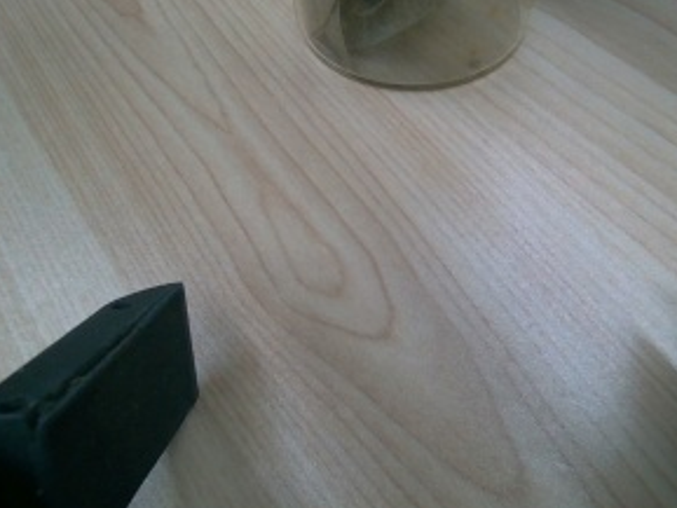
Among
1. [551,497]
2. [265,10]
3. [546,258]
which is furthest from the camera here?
[265,10]

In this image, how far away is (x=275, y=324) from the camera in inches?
4.09

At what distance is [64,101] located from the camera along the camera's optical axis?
0.138 meters

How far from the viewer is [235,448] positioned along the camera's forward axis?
0.307ft

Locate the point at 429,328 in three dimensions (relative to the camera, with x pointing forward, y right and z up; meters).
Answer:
(0.100, 0.018, -0.015)

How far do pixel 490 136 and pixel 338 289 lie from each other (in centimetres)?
5.3

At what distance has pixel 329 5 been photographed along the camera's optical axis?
0.122m

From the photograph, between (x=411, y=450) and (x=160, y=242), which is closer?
(x=411, y=450)

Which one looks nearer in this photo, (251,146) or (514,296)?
(514,296)

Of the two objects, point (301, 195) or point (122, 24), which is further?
point (122, 24)

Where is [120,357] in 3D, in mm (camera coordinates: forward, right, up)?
(65, -27, -13)

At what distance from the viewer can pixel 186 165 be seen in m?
0.125

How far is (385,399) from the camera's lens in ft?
0.311

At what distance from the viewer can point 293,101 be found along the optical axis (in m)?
0.132

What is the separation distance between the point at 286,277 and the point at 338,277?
0.011 metres

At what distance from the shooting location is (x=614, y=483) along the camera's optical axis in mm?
84

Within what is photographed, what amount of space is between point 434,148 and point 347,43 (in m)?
0.034

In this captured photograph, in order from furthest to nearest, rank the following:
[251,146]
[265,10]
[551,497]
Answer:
[265,10], [251,146], [551,497]

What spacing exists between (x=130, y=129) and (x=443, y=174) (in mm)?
78

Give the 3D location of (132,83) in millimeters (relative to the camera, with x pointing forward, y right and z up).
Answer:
(140, -53, 45)

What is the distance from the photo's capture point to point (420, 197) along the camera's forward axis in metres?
0.115
